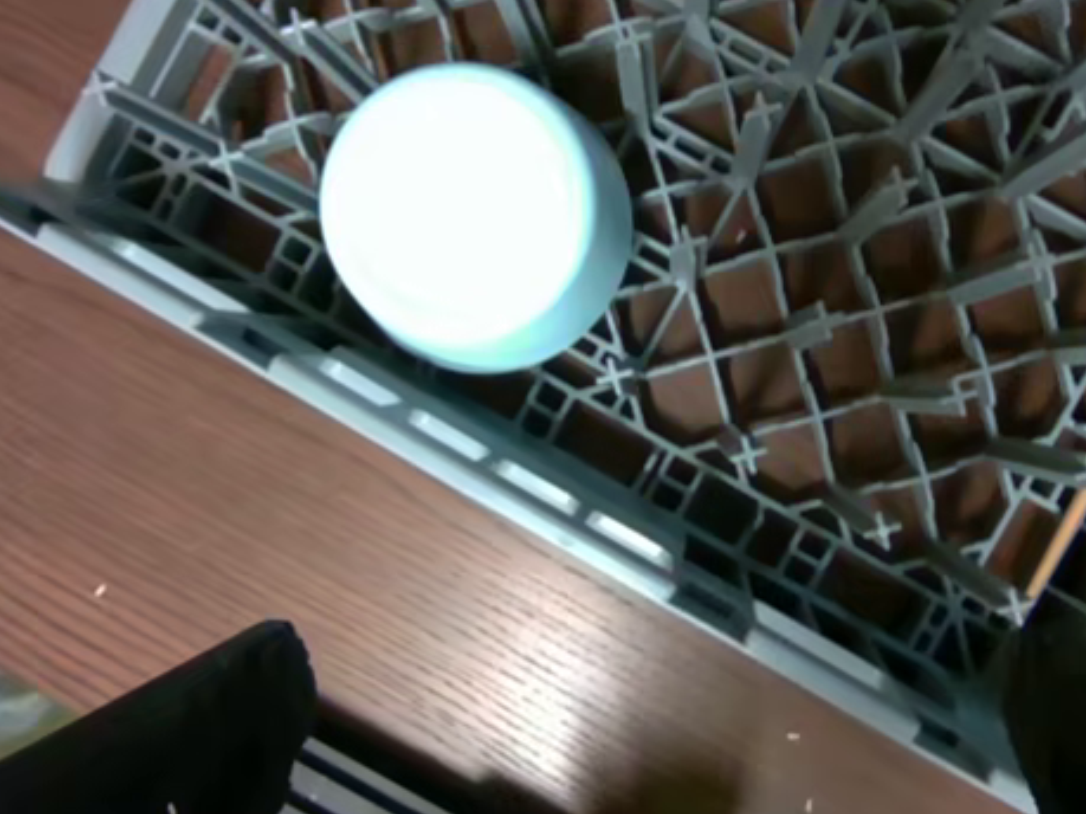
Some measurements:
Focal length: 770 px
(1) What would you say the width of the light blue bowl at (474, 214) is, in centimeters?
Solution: It's about 11.3 centimeters across.
